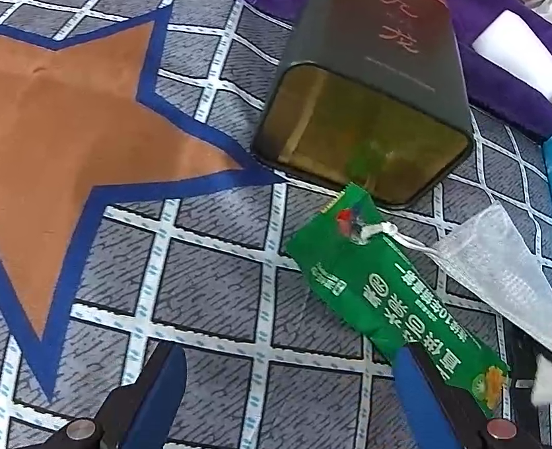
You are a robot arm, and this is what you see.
In this image, the depth of point x=214, y=240 is roughly 6.2 inches.
In this image, the depth of point x=491, y=205 is roughly 8.2 inches.
In this image, the depth of point x=317, y=248 is roughly 6.2 inches.
In this image, the depth of point x=352, y=440 is roughly 5.3 inches.
